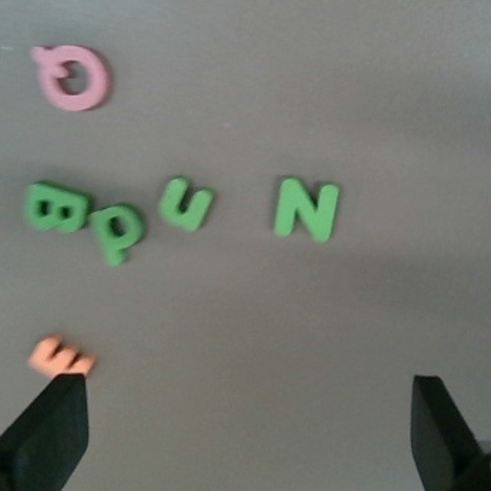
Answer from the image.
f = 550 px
Input: Along the viewing direction, how far away is the green letter located at <296, 205>? Answer in inches. Round it. Number only.
Output: 12
Input: i wonder if the pink letter located at <53, 60> is wider than 0.68 inches
Output: Yes.
